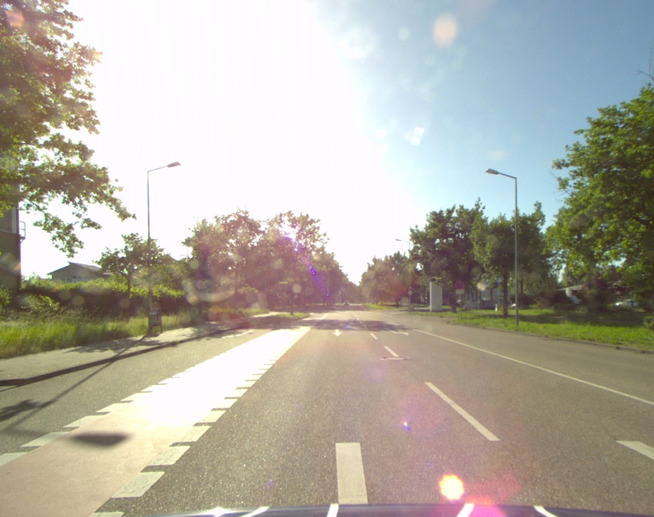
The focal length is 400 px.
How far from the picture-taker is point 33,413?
6464 millimetres

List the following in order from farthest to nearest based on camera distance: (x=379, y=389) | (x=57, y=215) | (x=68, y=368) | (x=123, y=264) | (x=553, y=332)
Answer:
(x=123, y=264) → (x=553, y=332) → (x=57, y=215) → (x=68, y=368) → (x=379, y=389)

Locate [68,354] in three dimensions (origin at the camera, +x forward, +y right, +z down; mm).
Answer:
(12927, -8477, 3184)

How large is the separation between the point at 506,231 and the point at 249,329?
711 inches

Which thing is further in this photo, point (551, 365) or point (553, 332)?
point (553, 332)

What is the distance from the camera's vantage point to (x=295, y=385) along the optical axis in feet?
25.6

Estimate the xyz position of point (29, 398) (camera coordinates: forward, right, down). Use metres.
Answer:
(7.60, -5.78, 2.74)

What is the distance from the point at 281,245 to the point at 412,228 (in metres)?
13.3

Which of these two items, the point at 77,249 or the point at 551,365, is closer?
the point at 551,365

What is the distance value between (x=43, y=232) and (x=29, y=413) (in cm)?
1161

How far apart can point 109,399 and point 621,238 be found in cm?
1742

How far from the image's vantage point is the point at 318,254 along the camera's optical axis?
38.8m

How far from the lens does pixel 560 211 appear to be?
18693mm

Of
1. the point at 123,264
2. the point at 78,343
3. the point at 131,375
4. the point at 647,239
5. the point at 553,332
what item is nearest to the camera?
the point at 131,375

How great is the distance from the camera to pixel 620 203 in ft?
43.9

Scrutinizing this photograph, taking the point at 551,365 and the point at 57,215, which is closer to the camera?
the point at 551,365

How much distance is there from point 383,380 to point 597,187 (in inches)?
427

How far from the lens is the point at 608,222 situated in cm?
1409

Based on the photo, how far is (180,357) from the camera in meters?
12.8

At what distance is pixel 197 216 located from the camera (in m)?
34.4

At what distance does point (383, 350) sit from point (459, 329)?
11976mm

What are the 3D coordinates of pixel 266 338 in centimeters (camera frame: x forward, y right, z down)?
(1815, -280, 375)

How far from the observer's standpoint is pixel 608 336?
14.5 m
